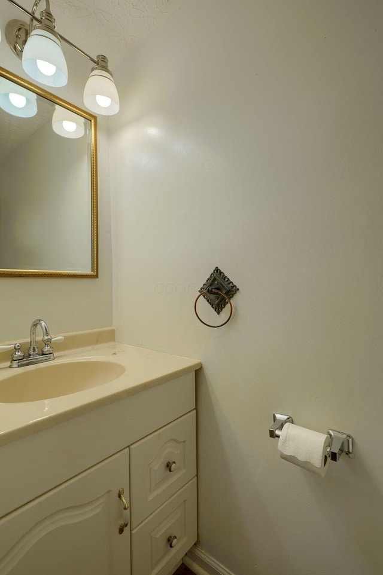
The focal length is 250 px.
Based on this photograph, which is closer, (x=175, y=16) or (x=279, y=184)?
(x=279, y=184)

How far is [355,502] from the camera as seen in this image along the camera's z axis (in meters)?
0.68

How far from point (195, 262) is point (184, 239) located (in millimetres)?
107

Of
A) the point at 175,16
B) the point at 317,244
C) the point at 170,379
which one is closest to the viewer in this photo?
the point at 317,244

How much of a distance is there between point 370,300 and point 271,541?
0.83m

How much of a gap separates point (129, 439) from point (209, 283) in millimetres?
557

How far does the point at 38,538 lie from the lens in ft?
1.86

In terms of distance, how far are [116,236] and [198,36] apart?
2.90ft

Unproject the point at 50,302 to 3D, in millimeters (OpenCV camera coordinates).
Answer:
(-611, 66, 1105)

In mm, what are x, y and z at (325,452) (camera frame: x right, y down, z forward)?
(341, 422, 650)

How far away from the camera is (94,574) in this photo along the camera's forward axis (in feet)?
2.20

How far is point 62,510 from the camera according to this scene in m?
0.61

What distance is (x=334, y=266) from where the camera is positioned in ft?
2.31

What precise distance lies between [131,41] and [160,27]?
152 mm

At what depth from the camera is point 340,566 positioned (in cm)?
70

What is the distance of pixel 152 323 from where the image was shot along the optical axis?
1.14m

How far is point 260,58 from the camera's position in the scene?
836mm

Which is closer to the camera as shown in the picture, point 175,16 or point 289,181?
point 289,181

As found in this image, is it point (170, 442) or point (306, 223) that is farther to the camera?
point (170, 442)

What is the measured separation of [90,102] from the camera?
3.40 feet

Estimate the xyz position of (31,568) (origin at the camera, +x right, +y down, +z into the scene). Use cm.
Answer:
(-35, 62, 56)

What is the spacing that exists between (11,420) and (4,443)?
0.18ft

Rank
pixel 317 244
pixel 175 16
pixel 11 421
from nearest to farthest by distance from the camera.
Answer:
pixel 11 421 < pixel 317 244 < pixel 175 16
